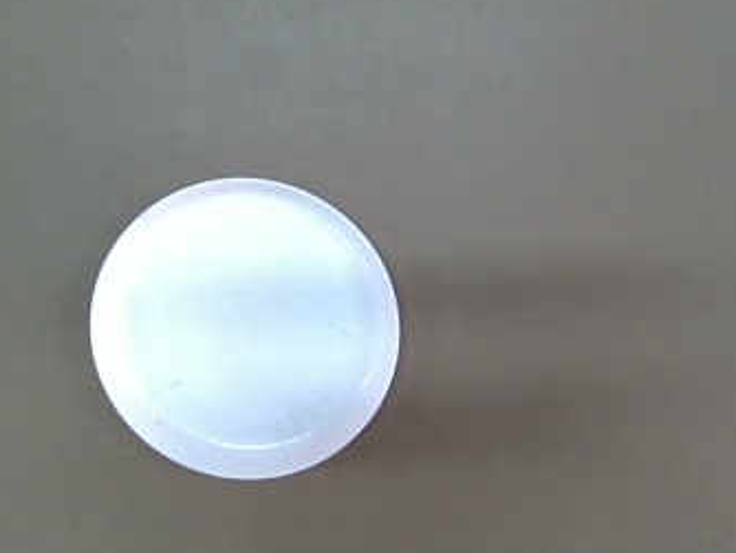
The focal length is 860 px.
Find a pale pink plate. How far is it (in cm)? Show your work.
Location: (247, 329)
Opposite edges: (89, 329), (399, 329)
Size in the image = 399 - 89 = 310 px
True size: about 18.6 cm
Depth = focal length * true size / size in the image = 860 * 18.6 / 310 = 51.6 cm
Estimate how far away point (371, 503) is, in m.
0.55
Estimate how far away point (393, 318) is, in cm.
51.2
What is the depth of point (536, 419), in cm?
54.3
